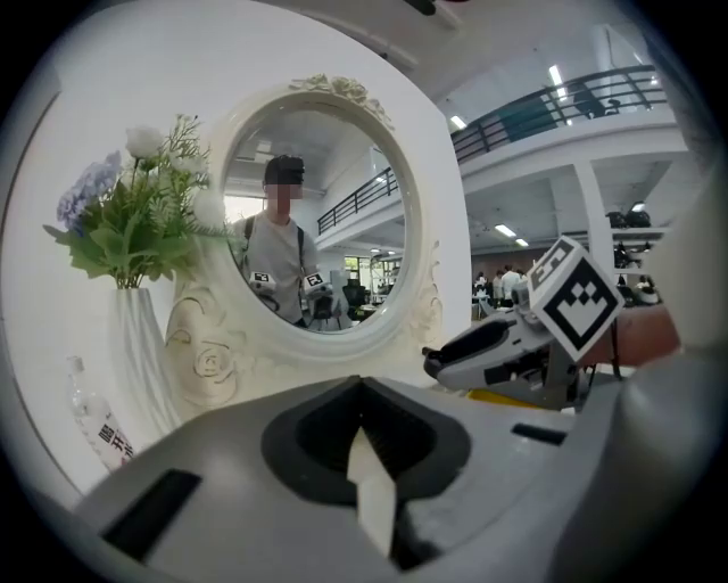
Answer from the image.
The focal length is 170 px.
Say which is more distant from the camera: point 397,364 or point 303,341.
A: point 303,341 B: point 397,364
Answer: B
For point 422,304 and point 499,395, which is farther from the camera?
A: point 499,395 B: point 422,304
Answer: B
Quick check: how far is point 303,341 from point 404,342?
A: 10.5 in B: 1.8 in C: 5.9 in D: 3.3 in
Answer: A
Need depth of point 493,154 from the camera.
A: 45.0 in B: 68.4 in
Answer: B
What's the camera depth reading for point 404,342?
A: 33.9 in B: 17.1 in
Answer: B
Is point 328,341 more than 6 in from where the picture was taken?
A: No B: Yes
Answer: B
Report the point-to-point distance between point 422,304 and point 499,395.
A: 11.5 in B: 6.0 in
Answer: A
